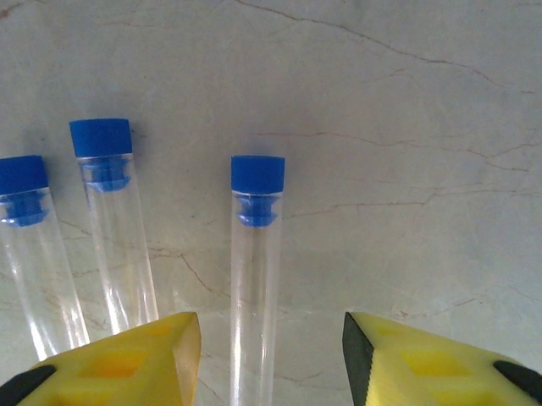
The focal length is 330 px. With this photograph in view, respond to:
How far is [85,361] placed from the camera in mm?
65

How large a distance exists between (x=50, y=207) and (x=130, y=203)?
25 mm

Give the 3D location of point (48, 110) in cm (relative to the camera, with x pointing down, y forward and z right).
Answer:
(-2.9, 10.2, -6.8)

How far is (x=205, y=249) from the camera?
11.0 centimetres

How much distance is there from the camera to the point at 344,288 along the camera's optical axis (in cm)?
11.2

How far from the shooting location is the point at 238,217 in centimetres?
10.6

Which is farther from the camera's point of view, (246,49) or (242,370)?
(242,370)

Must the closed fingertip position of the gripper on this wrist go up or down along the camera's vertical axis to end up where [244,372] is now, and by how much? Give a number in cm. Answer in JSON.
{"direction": "down", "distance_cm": 2.6}

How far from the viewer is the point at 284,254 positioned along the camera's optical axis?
0.362 feet

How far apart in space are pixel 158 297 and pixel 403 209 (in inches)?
3.42

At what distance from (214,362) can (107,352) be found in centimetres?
5.8

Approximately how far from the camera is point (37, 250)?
111 mm

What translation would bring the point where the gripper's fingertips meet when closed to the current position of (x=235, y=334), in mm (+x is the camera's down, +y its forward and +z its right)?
(11, 24, -12)

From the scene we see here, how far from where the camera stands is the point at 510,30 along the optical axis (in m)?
0.095

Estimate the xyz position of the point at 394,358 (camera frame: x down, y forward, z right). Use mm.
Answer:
(31, 65, 25)

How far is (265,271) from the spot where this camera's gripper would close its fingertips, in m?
0.023

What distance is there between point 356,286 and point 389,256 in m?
0.015

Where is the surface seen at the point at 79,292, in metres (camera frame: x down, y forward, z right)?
(0.031, 0.114, -0.065)

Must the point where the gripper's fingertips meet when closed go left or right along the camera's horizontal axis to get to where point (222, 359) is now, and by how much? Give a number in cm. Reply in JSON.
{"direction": "left", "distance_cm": 1.8}

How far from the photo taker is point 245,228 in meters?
0.109

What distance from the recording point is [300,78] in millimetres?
99

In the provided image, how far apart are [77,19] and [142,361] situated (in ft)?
0.315

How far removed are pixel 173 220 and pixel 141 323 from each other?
4.0 cm
